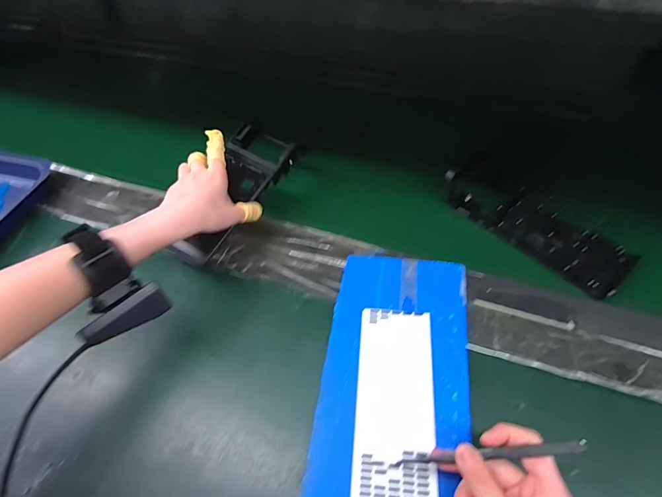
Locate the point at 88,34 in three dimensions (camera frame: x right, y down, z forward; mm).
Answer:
(-935, -828, 1426)

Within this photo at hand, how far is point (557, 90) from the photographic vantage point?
626mm

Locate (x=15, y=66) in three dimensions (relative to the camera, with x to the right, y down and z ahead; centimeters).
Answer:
(-111.9, -64.5, 130.9)

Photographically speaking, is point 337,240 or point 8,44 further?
point 8,44

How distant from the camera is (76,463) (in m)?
0.32

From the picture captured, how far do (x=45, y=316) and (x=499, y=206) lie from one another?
46.0 centimetres

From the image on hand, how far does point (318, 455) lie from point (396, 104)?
2.056 ft

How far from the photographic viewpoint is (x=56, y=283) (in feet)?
0.90

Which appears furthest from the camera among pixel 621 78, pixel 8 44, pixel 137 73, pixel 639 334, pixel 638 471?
pixel 137 73

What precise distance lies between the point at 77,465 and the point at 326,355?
0.757 feet

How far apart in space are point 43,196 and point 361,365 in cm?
49.4

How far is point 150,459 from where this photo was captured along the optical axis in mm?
315

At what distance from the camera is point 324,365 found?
349 mm

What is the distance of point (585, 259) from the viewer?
408mm

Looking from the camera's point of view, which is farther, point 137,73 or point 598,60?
point 137,73

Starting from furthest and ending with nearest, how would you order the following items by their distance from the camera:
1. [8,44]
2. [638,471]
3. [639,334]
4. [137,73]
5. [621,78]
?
[137,73] → [8,44] → [621,78] → [639,334] → [638,471]

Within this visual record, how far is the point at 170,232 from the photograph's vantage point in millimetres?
330

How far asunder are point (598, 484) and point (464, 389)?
0.366 feet

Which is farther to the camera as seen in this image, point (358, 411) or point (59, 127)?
point (59, 127)

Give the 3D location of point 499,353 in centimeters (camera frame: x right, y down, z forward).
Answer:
(16.0, 10.0, 35.1)

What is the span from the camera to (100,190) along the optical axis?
0.53 m

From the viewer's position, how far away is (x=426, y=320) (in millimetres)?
365

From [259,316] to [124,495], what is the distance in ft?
0.60
